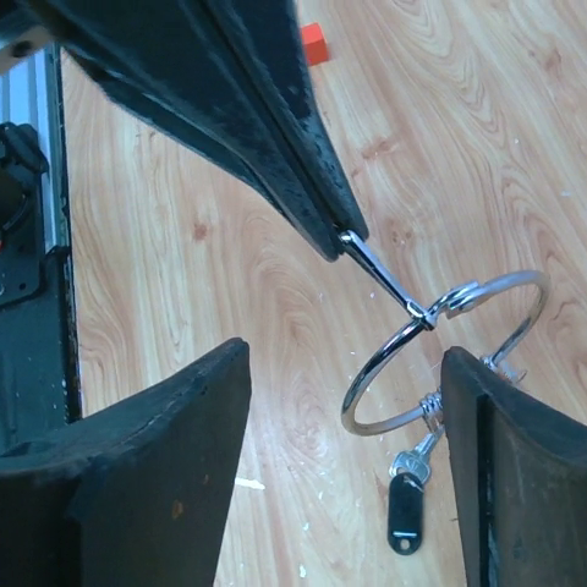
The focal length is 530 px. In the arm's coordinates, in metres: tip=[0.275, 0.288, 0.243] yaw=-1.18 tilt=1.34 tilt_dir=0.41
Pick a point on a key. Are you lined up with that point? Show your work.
Key: at (411, 459)
Spot straight below the gripper: (387, 466)
Offset right in the picture ≈ 0.016 m
Offset up in the picture ≈ 0.004 m
Picture right, in the arm's axes = (cos(yaw), sin(yaw)) = (cos(-1.18), sin(-1.18)) = (0.381, -0.925)
Picture up, in the arm's axes = (-sin(yaw), cos(yaw)) = (0.925, 0.381)
Move = offset right × picture right + offset up × picture up = 0.016 × (0.381, -0.925) + 0.004 × (0.925, 0.381) = (0.010, -0.013) m
New position = tip + move = (0.275, 0.288) + (0.010, -0.013) = (0.285, 0.275) m
Length of the move = √(0.010² + (-0.013)²) = 0.016 m
Lined up (within 0.02 m)? 0.016 < 0.02, so yes
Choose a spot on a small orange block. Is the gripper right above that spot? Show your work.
Small orange block: at (322, 58)
Spot straight below the gripper: (387, 466)
Offset right in the picture ≈ -0.056 m
Offset up in the picture ≈ 0.381 m
Picture right, in the arm's axes = (cos(yaw), sin(yaw)) = (cos(-1.18), sin(-1.18)) = (0.381, -0.925)
Picture up, in the arm's axes = (-sin(yaw), cos(yaw)) = (0.925, 0.381)
Move = offset right × picture right + offset up × picture up = -0.056 × (0.381, -0.925) + 0.381 × (0.925, 0.381) = (0.331, 0.197) m
New position = tip + move = (0.275, 0.288) + (0.331, 0.197) = (0.606, 0.485) m
Length of the move = √(0.331² + 0.197²) = 0.385 m
Lined up (within 0.02 m)? 0.385 ≥ 0.02, so no
